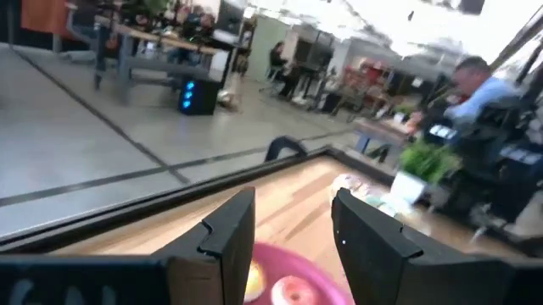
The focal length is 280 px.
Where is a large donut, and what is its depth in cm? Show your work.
Pixel: (293, 291)
Edges: (271, 290), (315, 290)
Apparent size = 315 - 271 = 44 px
Real size: about 4.9 cm
Depth = focal length * real size / apparent size = 280 * 4.9 / 44 = 31.2 cm
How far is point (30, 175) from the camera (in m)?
1.695
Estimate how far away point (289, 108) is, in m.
5.411
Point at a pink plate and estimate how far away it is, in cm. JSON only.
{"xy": [283, 263], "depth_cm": 33.2}
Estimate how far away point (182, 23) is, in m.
3.390
